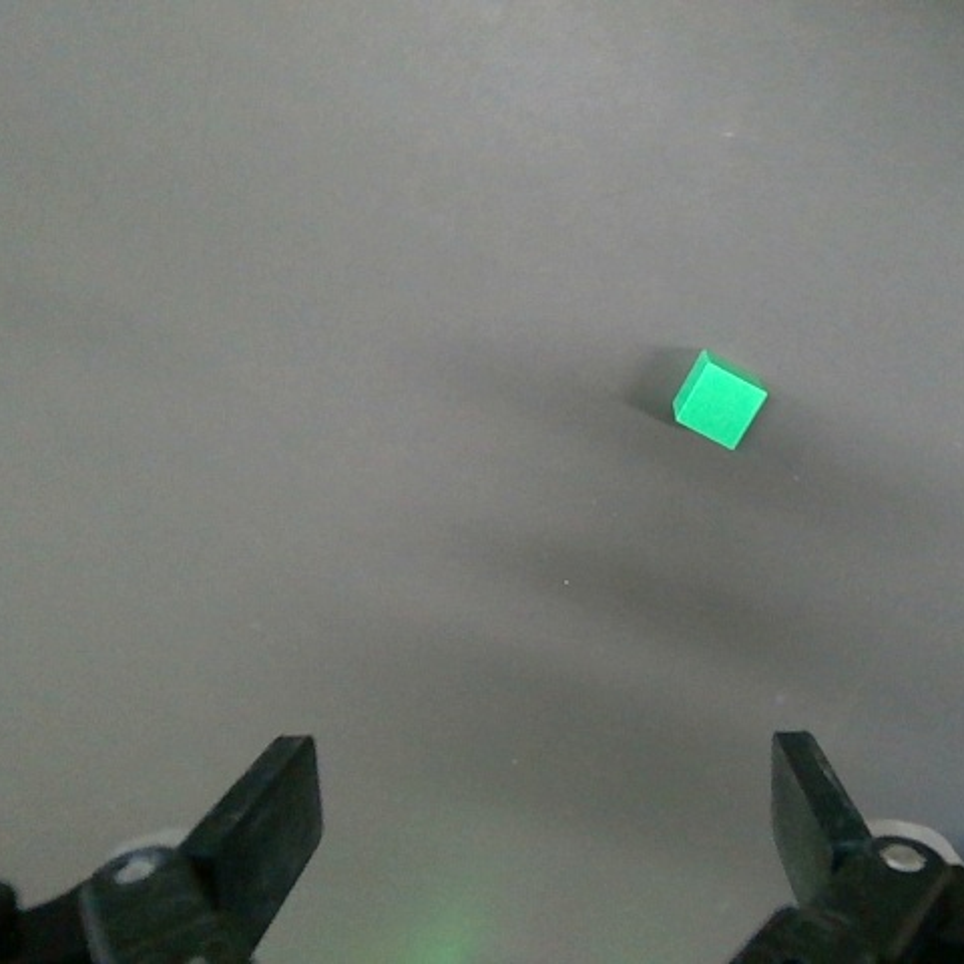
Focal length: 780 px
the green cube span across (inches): 1.6
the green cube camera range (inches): 16.2
